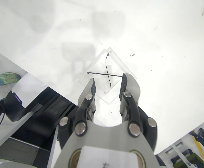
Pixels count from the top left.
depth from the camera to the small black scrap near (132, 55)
7.4 inches

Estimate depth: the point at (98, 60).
7.0 inches

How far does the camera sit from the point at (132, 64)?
7.8 inches

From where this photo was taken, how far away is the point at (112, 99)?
8.7 inches

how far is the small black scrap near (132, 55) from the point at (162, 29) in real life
3.8 inches

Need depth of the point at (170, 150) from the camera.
66.8 inches

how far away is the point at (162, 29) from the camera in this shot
7.1 inches

